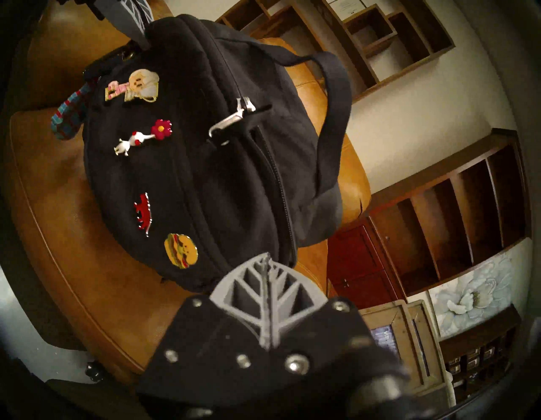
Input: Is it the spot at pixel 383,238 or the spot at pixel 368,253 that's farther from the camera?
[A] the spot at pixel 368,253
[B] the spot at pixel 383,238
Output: [B]
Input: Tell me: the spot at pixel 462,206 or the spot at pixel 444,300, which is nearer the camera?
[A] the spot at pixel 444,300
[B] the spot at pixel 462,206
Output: [B]
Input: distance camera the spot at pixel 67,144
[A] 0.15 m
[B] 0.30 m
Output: [B]
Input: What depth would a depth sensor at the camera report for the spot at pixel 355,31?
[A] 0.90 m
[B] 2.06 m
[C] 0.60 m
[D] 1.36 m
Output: [D]
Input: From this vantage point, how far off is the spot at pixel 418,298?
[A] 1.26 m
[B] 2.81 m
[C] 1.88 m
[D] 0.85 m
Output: [C]
